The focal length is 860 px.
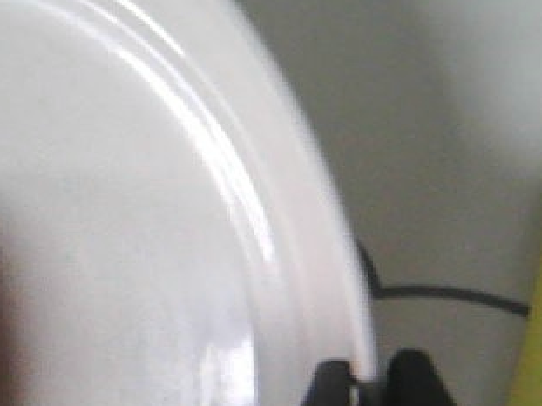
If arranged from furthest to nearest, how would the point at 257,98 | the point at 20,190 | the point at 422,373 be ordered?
the point at 20,190 > the point at 257,98 > the point at 422,373

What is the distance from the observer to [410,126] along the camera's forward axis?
0.184 m

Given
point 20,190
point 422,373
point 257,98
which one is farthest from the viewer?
point 20,190

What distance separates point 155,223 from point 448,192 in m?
0.061

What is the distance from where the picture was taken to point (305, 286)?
0.482 feet

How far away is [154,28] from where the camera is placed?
0.513ft

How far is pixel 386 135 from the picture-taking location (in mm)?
186

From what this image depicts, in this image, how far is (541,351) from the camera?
0.541 feet

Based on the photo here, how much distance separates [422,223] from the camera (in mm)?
181

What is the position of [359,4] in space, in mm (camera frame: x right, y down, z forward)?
(20, -44, 190)

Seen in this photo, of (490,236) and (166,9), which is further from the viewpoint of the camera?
(490,236)

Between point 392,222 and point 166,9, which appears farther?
point 392,222

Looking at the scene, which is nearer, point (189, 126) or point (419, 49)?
point (189, 126)

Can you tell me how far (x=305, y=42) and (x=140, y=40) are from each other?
4.8cm

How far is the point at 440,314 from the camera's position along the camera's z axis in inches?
6.98

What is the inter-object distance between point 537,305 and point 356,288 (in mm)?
60

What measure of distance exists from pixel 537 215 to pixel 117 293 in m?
0.084

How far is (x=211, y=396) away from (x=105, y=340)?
0.077ft

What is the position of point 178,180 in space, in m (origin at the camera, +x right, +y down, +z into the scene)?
(-0.017, -0.004, 0.160)

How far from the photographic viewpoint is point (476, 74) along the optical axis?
0.586 ft

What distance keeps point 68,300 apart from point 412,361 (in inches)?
3.24

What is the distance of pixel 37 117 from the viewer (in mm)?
169

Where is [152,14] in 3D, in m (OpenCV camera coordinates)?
(-0.021, -0.033, 0.155)
